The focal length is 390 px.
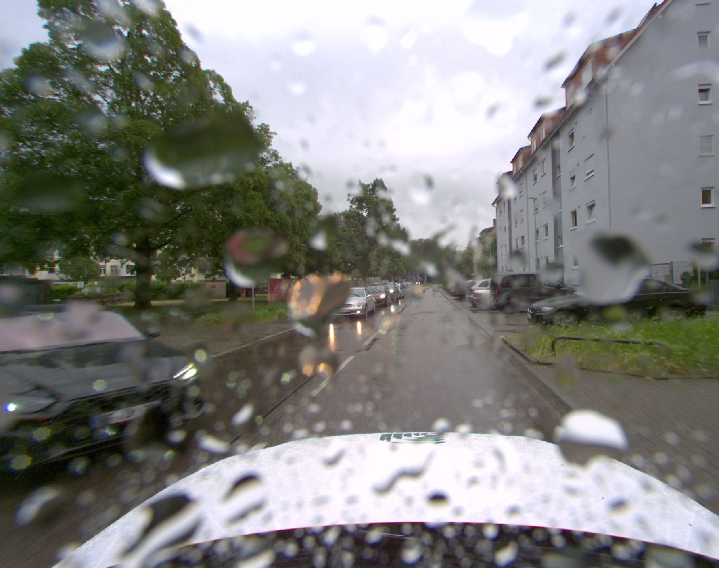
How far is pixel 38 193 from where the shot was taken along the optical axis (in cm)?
1441

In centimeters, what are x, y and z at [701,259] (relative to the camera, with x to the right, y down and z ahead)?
(1350, -96, 1383)

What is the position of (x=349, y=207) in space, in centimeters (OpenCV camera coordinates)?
(-71, -750, 3956)

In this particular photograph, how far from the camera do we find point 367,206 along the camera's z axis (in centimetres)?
3699

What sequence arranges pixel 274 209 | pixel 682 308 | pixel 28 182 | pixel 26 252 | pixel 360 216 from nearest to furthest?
pixel 682 308 < pixel 28 182 < pixel 26 252 < pixel 274 209 < pixel 360 216

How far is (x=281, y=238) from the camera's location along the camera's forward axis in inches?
788

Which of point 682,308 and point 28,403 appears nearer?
point 28,403

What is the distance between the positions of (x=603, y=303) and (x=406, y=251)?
58235mm

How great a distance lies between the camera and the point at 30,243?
14583mm

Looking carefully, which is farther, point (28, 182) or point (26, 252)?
point (26, 252)

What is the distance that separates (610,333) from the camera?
21.6 feet

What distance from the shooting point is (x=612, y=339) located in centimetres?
633

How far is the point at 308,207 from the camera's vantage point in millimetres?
27138

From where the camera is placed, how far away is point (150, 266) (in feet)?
66.2

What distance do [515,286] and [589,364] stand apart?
1054 cm

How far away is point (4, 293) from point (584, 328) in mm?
17344

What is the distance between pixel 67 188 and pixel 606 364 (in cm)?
1782

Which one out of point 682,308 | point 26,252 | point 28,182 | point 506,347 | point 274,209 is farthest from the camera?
point 274,209

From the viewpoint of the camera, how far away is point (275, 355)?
17.7m

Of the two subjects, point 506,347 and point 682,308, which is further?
point 682,308

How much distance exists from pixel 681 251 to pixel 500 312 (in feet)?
40.1

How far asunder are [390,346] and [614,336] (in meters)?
4.54

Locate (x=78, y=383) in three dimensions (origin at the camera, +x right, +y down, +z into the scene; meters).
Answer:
(-2.44, 0.87, 3.80)
